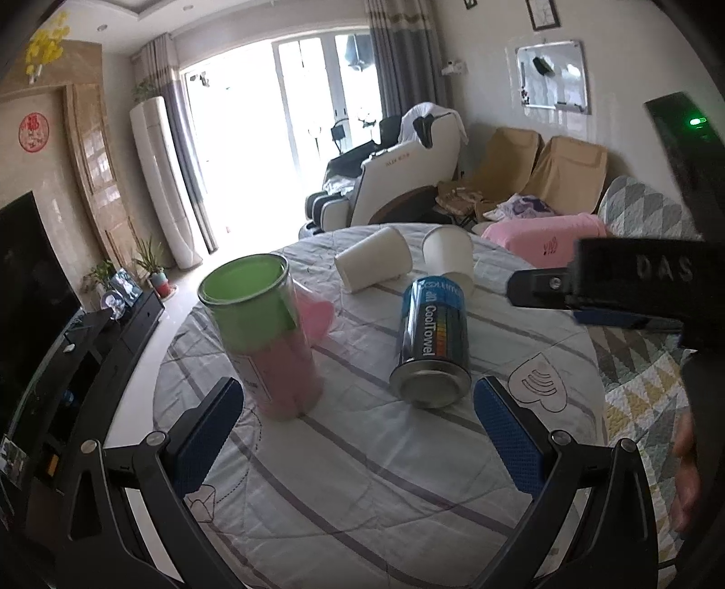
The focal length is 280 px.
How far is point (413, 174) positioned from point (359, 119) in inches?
35.37

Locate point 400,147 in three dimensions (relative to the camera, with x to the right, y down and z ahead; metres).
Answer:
(0.277, -0.957, 1.568)

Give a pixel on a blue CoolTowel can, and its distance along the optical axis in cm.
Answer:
(433, 342), 19.4 cm

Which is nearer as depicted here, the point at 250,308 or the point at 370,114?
the point at 250,308

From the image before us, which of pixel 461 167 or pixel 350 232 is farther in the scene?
pixel 461 167

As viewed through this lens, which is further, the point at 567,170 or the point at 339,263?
the point at 567,170

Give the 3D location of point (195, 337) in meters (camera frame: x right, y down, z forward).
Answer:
(-0.215, 0.052, 0.328)

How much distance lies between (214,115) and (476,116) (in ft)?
8.079

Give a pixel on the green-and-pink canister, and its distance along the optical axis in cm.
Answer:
(263,338), 17.4 cm

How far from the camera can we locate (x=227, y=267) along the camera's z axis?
0.633 ft

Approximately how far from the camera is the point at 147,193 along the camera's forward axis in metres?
1.918

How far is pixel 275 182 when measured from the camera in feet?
8.572

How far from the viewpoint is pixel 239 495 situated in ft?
0.527

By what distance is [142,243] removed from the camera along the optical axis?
5.859 ft

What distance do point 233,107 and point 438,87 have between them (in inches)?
78.41

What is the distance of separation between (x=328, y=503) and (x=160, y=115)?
106.34 inches

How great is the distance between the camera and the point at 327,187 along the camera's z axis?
2024 millimetres

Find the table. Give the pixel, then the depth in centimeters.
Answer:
(363,476), 17.1 centimeters

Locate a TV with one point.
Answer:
[27, 281]

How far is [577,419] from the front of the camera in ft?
0.535

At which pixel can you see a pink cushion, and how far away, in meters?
(544, 240), 0.765 meters

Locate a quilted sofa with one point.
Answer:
(644, 213)

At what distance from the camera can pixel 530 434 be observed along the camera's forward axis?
0.212ft
